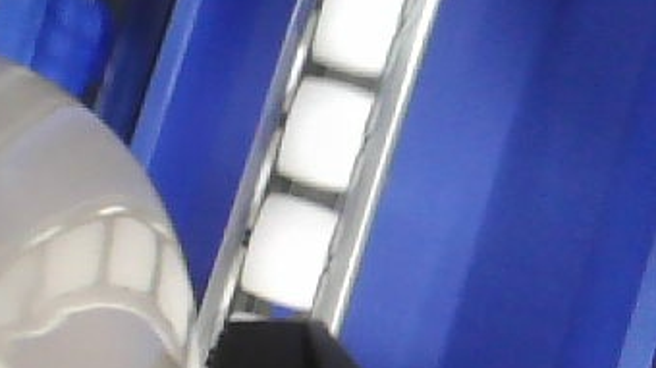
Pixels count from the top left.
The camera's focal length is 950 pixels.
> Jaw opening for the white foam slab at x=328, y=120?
2 cm
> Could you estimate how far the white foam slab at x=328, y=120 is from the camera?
27 cm
